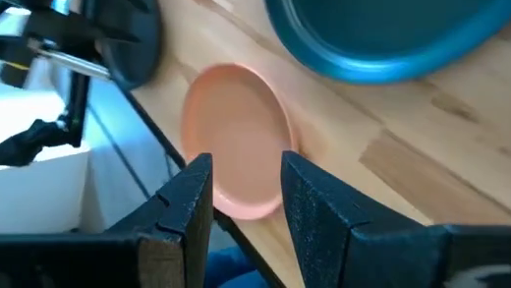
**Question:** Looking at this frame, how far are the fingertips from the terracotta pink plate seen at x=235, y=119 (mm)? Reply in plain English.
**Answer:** It's 284 mm.

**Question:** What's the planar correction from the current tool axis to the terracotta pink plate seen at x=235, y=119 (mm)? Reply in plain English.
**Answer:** You'd move 12 mm right and 92 mm down.

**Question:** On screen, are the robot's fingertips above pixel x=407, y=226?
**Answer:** Yes.

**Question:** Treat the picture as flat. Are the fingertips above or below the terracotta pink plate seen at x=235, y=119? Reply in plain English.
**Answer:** In the picture, the fingertips are below the terracotta pink plate seen at x=235, y=119.

